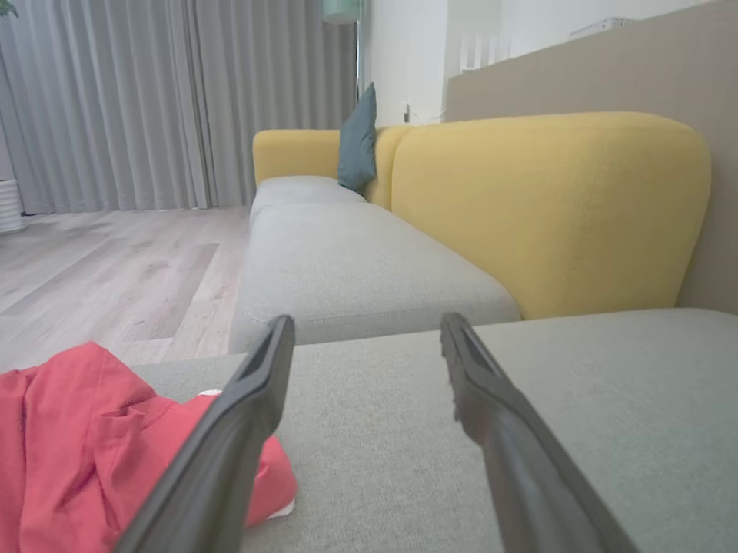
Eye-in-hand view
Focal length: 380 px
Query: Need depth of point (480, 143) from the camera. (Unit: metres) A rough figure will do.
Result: I'd estimate 0.97m.
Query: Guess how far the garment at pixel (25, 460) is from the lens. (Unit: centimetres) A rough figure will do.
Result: The depth is 23cm.
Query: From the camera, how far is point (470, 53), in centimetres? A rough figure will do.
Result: Close to 175cm.
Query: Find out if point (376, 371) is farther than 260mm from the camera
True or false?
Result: true
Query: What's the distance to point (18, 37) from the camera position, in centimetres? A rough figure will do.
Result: 281cm, roughly.
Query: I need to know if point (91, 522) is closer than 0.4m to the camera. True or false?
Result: true
